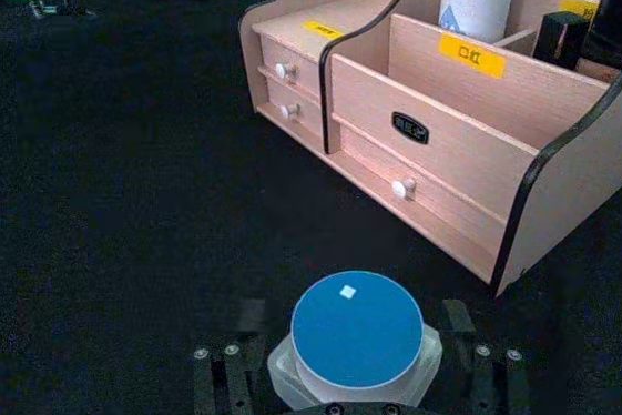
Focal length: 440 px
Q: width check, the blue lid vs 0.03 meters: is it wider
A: yes
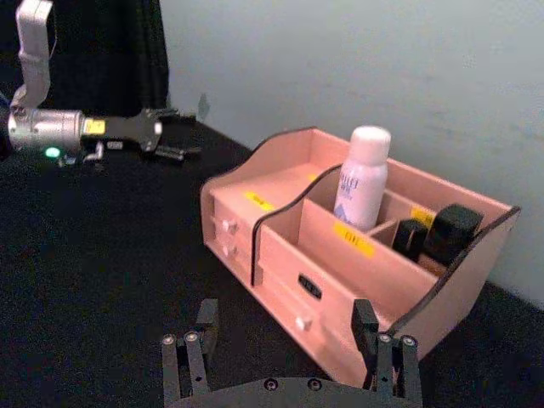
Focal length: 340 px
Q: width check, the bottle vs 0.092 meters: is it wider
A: no
